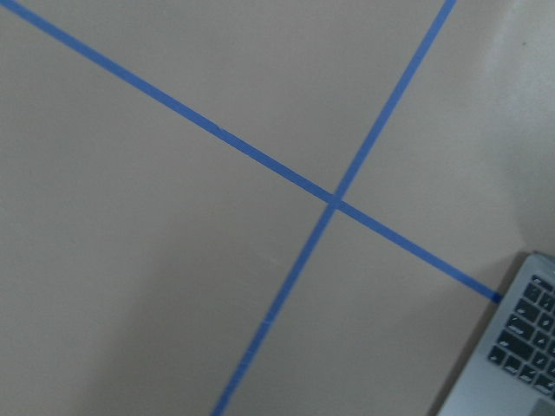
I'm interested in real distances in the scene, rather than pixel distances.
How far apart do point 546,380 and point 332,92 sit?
1.210ft

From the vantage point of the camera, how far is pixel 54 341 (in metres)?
0.38

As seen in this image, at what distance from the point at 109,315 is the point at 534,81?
0.49 metres

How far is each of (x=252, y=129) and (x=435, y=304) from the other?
25.5cm

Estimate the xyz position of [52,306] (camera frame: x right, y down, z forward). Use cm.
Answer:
(-21.2, 9.1, 37.9)

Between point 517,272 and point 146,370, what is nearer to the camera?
point 146,370

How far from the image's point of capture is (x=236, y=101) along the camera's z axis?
393 mm

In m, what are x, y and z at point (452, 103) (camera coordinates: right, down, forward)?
(0.178, -0.109, 0.411)

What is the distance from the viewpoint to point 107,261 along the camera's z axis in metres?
0.38

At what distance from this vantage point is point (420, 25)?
0.41 meters

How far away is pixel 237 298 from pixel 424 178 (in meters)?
0.22

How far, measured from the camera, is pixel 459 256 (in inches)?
16.19

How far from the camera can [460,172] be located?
0.41 metres

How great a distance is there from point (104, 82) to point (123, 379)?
0.28 metres

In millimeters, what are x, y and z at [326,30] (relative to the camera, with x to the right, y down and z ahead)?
(49, -178, 400)

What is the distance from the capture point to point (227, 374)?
39.2 cm

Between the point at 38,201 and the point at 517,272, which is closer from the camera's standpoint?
the point at 38,201

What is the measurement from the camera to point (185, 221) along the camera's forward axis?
1.276 ft

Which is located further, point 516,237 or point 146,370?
point 516,237

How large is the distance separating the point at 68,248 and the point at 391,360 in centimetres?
33.4

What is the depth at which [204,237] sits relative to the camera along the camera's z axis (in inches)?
15.37
